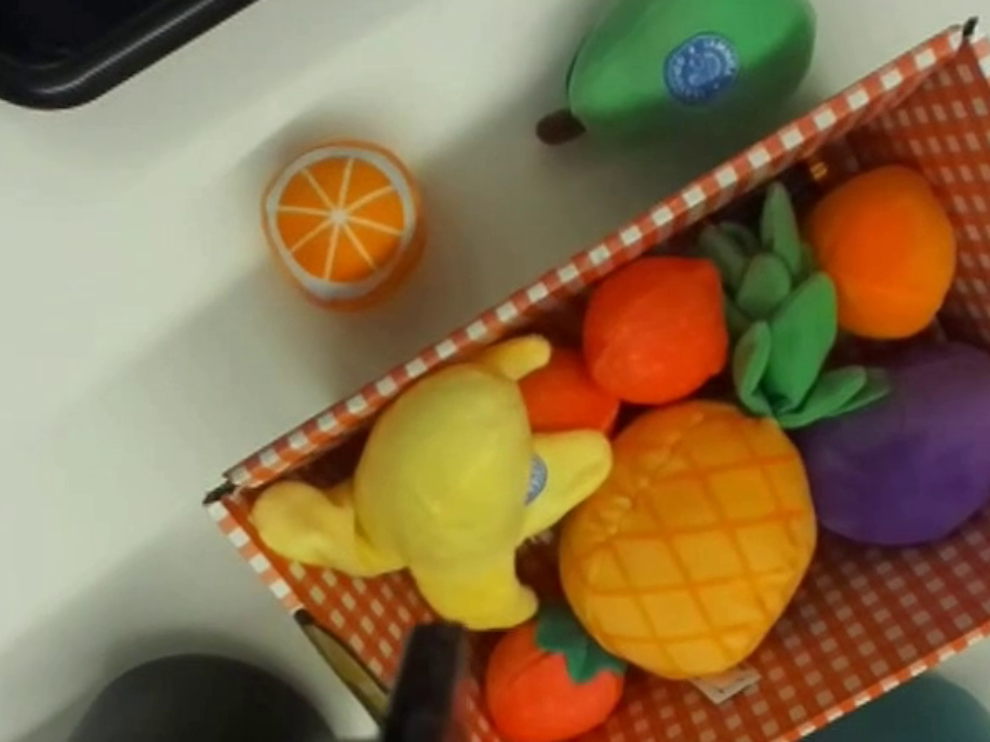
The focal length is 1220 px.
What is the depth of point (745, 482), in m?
0.399
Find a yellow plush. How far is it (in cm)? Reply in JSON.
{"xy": [470, 482], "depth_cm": 36.2}
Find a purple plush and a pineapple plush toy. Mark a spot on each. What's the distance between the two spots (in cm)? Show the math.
Purple plush: pixel (915, 457), depth ≈ 41.0 cm
Pineapple plush toy: pixel (685, 552), depth ≈ 40.0 cm
Gap across the image ≈ 8.4 cm
Depth gap = 41.0 − 40.0 = 1.0 cm
Straight-line distance = √(gap across the image² + depth gap²) = √(8.4² + 1.0²) = 8.5 cm
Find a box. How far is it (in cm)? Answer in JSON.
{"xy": [892, 607], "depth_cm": 42.8}
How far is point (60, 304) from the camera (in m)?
0.445
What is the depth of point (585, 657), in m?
0.437
